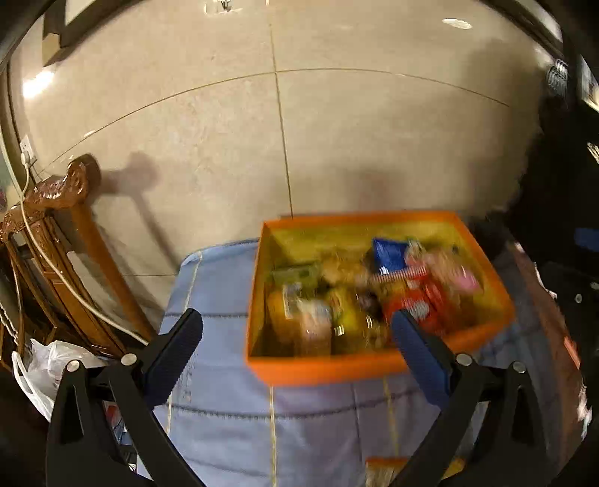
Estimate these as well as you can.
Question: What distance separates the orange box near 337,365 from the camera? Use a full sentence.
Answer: The orange box near 337,365 sits 21.6 centimetres from the camera.

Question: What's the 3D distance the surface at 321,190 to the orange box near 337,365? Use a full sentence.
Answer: The segment joining the surface at 321,190 and the orange box near 337,365 has a length of 26.8 centimetres.

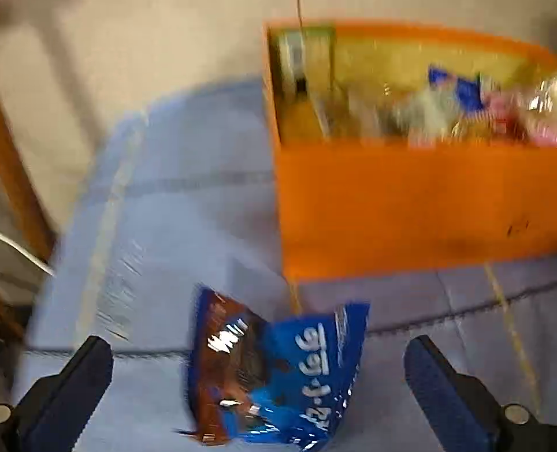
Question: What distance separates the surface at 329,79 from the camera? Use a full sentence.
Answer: The surface at 329,79 sits 31.6 centimetres from the camera.

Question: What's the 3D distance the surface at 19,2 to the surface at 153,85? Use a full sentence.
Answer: The segment joining the surface at 19,2 and the surface at 153,85 has a length of 21.8 centimetres.

